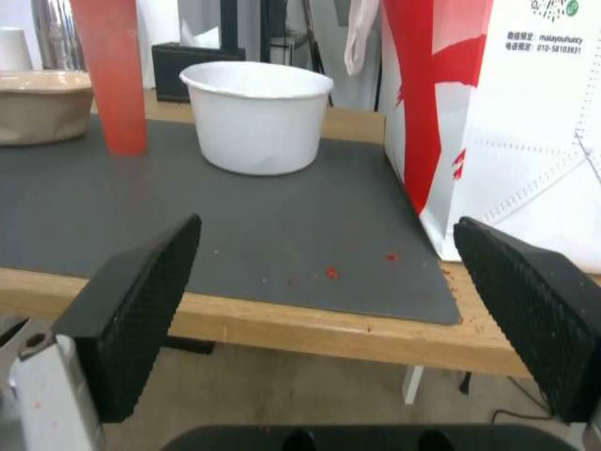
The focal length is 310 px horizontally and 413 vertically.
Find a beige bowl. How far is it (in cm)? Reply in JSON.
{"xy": [44, 104], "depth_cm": 43.4}
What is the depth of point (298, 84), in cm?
56.5
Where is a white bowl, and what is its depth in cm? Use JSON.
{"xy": [260, 111], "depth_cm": 38.7}
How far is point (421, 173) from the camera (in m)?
0.322
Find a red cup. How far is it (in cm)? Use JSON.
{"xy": [105, 22], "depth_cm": 38.6}
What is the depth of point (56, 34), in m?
0.684
